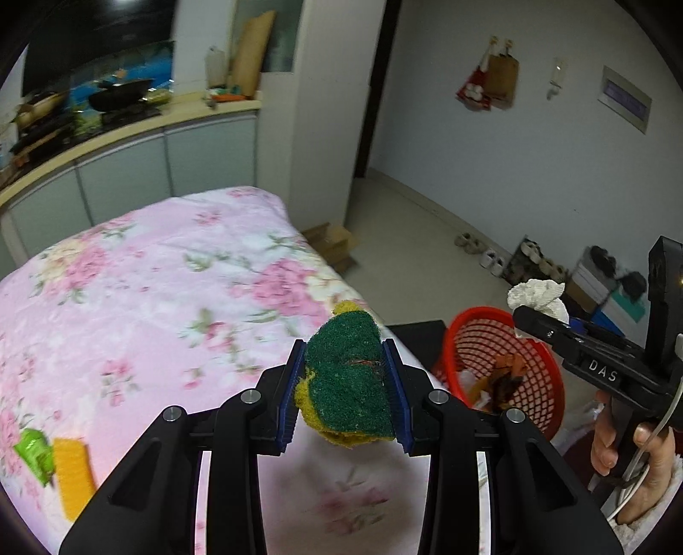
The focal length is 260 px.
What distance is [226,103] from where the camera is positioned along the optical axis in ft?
2.47

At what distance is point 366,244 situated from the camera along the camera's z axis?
1.55 meters

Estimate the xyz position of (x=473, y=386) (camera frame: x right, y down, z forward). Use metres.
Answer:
(0.204, 0.158, 0.348)

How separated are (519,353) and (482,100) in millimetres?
1750

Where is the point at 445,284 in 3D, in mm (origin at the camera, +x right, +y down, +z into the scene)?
(590, 5, 1404)

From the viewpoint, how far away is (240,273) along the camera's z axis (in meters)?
0.28

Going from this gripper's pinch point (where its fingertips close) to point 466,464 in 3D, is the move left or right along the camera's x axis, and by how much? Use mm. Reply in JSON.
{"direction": "right", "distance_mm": 30}

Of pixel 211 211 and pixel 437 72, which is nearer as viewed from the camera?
pixel 211 211

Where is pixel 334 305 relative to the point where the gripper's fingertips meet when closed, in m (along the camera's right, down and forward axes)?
(-0.007, -0.013, 0.139)

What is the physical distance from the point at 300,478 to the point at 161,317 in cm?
19.7

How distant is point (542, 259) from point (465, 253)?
1.838 ft

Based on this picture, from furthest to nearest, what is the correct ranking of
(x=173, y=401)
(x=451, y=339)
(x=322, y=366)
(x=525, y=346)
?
(x=525, y=346), (x=451, y=339), (x=173, y=401), (x=322, y=366)

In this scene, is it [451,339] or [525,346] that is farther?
[525,346]

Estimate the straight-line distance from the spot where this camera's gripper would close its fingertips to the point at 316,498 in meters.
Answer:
0.12

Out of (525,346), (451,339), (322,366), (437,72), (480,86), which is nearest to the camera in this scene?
(322,366)

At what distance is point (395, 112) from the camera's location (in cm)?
185.7

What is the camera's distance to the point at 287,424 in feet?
0.23

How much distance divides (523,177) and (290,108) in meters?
1.53

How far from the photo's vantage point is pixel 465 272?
1.52 meters

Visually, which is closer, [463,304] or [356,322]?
[356,322]

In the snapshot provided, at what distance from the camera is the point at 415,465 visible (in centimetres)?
16.1

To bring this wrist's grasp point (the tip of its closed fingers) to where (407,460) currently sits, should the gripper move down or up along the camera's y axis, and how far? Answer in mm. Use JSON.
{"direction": "down", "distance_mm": 100}

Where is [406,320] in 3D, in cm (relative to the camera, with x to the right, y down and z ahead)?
(30.1, 16.9, 117.8)

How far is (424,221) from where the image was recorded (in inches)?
74.87

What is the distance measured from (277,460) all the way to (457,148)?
207.4cm

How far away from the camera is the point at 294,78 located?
64.0 centimetres

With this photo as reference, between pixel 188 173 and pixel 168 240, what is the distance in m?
0.75
